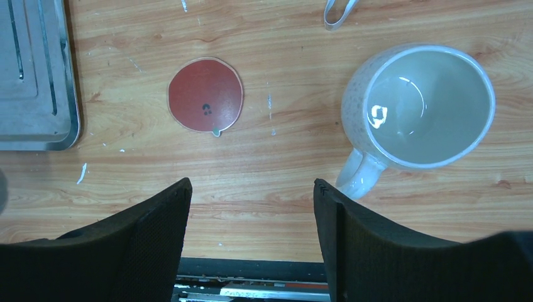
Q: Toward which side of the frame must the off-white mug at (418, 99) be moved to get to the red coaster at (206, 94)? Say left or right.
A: Left.
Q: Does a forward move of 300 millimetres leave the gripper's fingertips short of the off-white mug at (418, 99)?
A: No.
